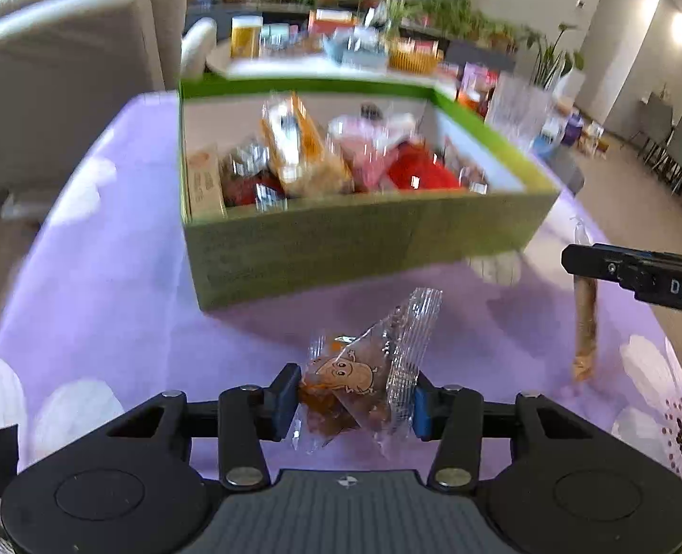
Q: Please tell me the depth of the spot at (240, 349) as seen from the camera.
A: The spot at (240, 349) lies at roughly 0.185 m from the camera.
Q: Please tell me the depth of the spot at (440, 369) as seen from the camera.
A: The spot at (440, 369) lies at roughly 0.198 m from the camera.
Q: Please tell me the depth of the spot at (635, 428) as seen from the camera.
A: The spot at (635, 428) lies at roughly 0.182 m from the camera.
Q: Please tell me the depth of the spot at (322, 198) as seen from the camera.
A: The spot at (322, 198) lies at roughly 0.228 m from the camera.
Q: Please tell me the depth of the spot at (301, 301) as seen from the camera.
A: The spot at (301, 301) lies at roughly 0.214 m from the camera.
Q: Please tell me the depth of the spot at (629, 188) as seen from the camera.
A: The spot at (629, 188) lies at roughly 2.148 m from the camera.
